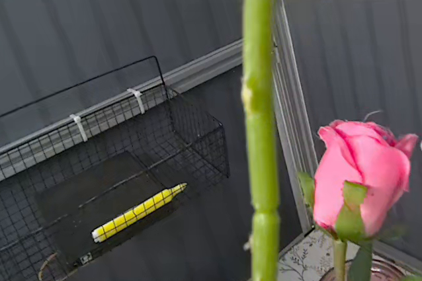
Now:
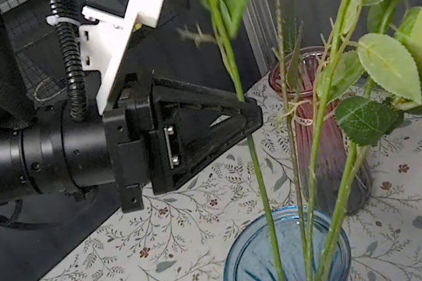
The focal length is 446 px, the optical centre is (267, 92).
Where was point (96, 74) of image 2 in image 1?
moved
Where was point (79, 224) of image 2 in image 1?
out of view
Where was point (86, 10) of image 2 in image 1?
moved
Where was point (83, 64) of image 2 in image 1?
moved
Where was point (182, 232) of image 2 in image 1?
out of view
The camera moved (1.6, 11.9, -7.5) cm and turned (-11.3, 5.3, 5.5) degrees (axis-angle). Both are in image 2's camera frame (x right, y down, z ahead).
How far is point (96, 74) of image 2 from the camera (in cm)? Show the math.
Match in image 1: it moved, so can't triangulate
Estimated depth ~ 27.2 cm
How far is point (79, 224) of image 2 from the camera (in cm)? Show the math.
Match in image 1: out of view, so can't triangulate
Estimated depth ~ 80.9 cm
